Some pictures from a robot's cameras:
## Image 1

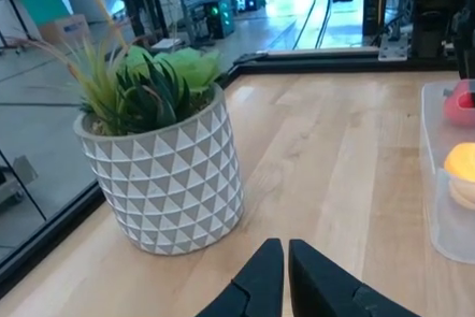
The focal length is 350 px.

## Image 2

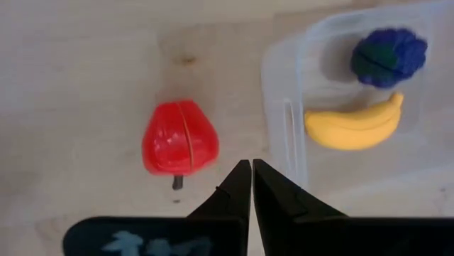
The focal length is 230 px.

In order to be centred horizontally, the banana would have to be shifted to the left.
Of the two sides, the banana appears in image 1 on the right.
